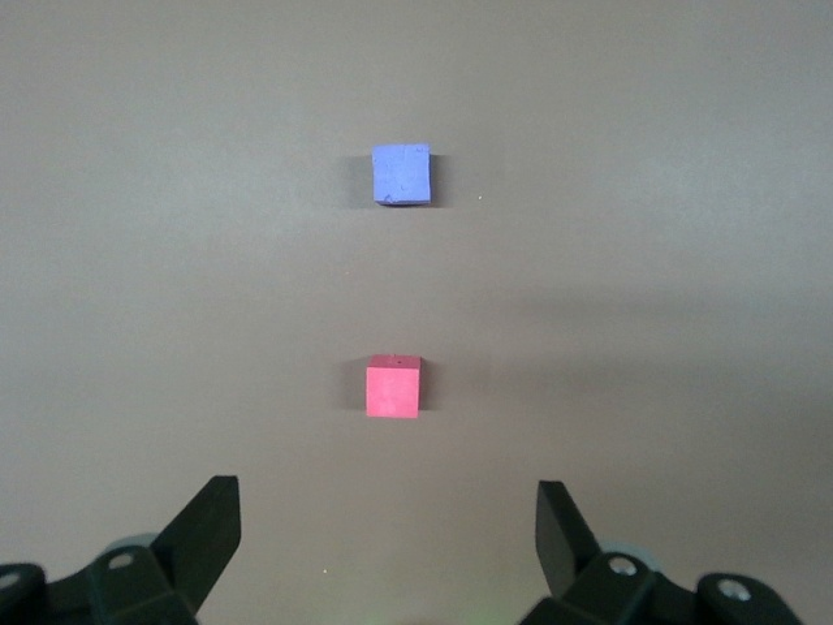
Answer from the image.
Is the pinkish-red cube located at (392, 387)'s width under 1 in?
No.
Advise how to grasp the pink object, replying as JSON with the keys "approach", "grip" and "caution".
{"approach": "centre the open fingers over it", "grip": "close evenly on two opposite sides", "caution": "use gentle force and avoid pushing it across the surface"}
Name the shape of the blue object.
A cube.
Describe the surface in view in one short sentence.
It is a plain, smooth, greyish surface that is mostly empty.
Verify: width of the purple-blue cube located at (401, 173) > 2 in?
Yes.
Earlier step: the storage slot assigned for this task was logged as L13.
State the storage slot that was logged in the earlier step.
The storage slot was logged as L13.
